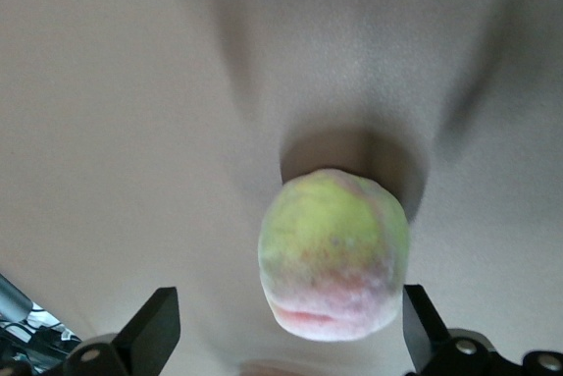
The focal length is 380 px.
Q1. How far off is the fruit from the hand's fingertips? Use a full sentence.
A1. Measured from the fingertips, the fruit is 3.5 cm away.

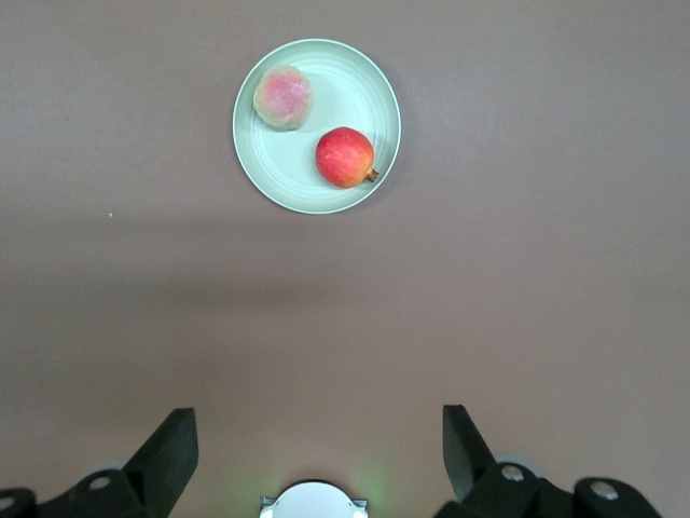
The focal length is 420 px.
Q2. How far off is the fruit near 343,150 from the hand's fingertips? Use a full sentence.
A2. Measured from the fingertips, the fruit near 343,150 is 40.3 cm away.

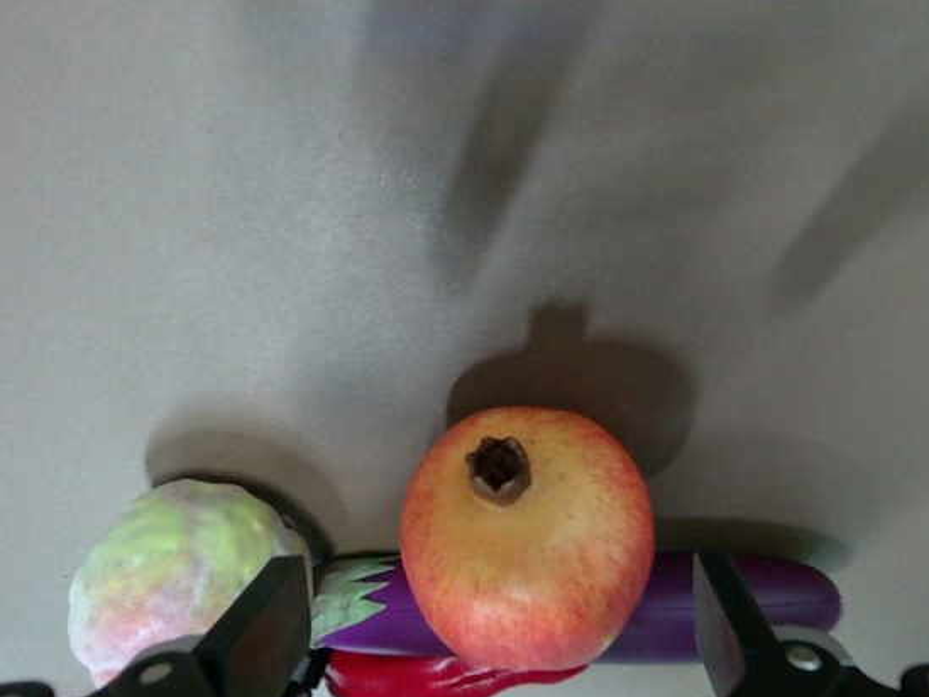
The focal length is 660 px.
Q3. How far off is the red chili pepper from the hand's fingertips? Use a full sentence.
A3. Measured from the fingertips, the red chili pepper is 15.9 cm away.

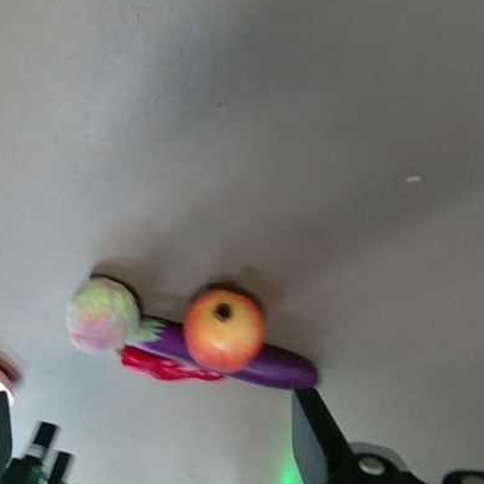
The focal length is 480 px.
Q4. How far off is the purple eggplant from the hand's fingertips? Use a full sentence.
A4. Measured from the fingertips, the purple eggplant is 36.3 cm away.

